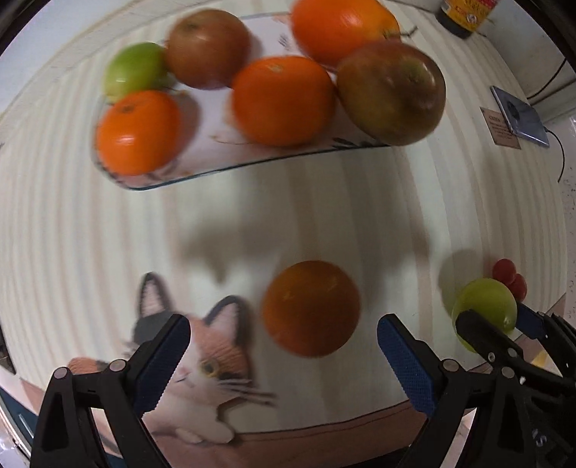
### Tell me the depth offset from the spot at pixel (297, 139) to the fruit plate near (203, 156). In inches, please.
1 inch

### Tell me the depth offset from the loose orange near (311, 307) to the spot at pixel (169, 284). In inches, please.
2 inches

### How far is the spot at pixel (346, 131) from me, looking through this camera (inches)?
6 inches

### Say the depth of the spot at pixel (271, 347). In inches, please.
6 inches

### What is the distance between the camera and the spot at pixel (107, 295) (inches)?
6 inches

### how far away is the spot at pixel (184, 277) from the camera in this shot
In inches, please.
6 inches

### How far does the camera sit from the spot at pixel (89, 257) (inches)?
6 inches

### For the log: distance between the loose orange near (311, 307) and the fruit plate near (203, 156) (inches)?
5 inches

